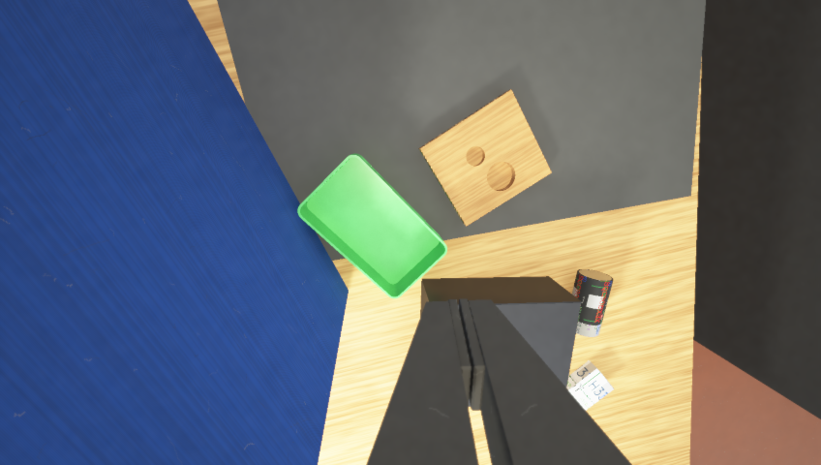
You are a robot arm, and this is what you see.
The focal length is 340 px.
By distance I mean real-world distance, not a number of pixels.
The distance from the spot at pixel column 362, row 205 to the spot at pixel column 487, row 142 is 126 millimeters.
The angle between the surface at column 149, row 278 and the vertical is 0 deg.
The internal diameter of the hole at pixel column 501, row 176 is 27 millimeters.
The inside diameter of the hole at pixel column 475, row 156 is 17 millimeters.
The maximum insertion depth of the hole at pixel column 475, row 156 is 6 millimeters.
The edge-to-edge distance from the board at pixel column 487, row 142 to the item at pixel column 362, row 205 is 26 millimeters.
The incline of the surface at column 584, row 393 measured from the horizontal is 0 deg.
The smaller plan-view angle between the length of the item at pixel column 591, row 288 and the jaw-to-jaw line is 83 deg.
